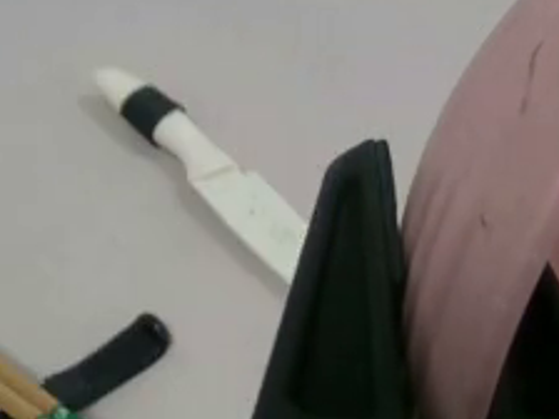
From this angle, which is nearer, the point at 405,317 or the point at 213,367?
the point at 405,317

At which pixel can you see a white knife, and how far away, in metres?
(213, 175), 0.376 metres

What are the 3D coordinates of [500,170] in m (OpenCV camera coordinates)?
(0.022, -0.004, 0.078)

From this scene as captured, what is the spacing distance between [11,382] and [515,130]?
25.7 centimetres

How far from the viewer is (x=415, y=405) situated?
3.21 inches

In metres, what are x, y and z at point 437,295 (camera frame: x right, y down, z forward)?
(0.016, 0.009, 0.081)

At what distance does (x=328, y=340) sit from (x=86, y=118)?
14.42 inches

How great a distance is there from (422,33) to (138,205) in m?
0.193

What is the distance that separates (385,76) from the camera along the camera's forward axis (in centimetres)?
43.5

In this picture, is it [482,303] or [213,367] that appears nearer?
[482,303]

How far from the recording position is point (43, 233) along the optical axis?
1.228ft

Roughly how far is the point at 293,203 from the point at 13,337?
0.131m

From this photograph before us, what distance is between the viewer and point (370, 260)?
91mm

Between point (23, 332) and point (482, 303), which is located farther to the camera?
point (23, 332)

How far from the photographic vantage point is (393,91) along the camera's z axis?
42.6 cm

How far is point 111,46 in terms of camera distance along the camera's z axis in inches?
18.67

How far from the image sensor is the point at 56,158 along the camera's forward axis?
0.411m

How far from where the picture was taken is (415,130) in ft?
1.318
